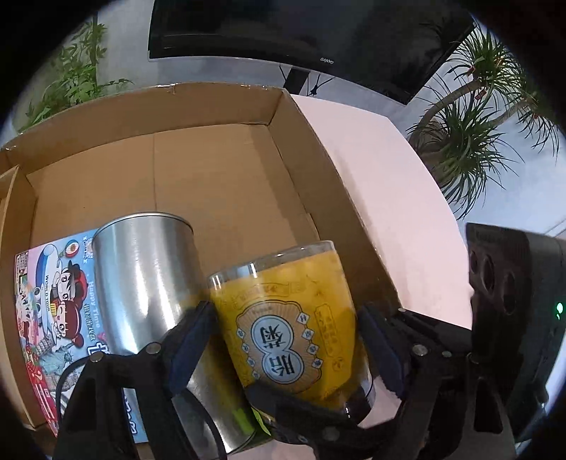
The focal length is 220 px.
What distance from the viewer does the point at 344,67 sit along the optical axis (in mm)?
577

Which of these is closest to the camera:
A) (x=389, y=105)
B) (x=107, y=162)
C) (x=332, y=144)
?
(x=107, y=162)

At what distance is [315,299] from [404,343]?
44mm

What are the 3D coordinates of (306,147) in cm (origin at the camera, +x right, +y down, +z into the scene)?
(2.6, -11.3, 23.7)

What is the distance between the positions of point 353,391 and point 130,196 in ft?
0.818

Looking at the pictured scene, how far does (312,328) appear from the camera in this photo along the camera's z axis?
9.2 centimetres

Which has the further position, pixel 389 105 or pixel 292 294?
pixel 389 105

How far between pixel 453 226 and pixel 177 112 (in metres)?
0.596

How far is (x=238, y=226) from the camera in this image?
21.2cm

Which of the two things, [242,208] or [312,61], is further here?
[312,61]

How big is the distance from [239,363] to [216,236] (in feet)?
0.422

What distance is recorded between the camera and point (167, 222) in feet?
0.367

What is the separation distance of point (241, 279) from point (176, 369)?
0.049m

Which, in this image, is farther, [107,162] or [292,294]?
[107,162]

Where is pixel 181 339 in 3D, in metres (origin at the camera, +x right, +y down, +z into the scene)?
(-0.041, 0.038, 0.075)

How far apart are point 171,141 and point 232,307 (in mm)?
234

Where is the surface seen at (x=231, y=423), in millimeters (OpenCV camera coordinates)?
(-30, 99, 88)

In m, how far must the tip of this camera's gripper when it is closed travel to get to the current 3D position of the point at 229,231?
0.104

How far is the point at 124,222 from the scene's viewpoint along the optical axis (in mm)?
95

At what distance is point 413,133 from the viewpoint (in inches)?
40.14

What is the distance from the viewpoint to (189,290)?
109mm

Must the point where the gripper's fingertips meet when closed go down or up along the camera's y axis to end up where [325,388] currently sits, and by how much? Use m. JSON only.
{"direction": "down", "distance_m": 0.036}

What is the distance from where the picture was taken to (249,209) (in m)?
0.225

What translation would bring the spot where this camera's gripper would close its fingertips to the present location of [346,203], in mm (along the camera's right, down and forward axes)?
(60, -75, 74)

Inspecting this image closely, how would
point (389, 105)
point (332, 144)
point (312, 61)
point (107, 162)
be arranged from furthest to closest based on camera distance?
point (389, 105)
point (312, 61)
point (332, 144)
point (107, 162)

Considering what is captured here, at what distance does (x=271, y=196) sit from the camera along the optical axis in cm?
24.2

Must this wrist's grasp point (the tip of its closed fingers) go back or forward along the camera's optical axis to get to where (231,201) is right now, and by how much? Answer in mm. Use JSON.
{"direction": "forward", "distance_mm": 90}
